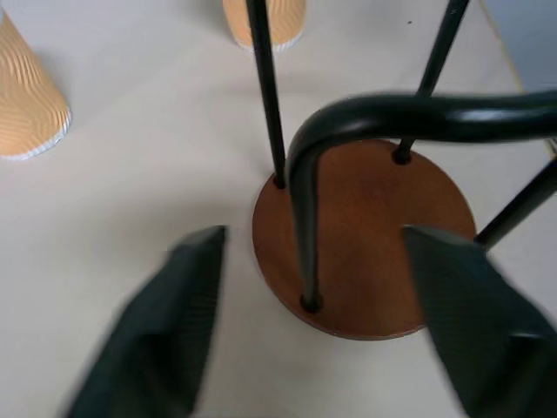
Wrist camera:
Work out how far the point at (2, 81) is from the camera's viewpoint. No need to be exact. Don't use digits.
eighteen centimetres
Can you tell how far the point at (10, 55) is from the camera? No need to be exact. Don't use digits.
eighteen centimetres
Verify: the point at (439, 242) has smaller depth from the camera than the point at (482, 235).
yes
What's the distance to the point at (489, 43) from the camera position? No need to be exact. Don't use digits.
twenty-three centimetres
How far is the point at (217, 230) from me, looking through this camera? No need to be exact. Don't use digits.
ten centimetres
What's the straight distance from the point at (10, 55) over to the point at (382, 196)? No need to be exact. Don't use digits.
twenty-one centimetres
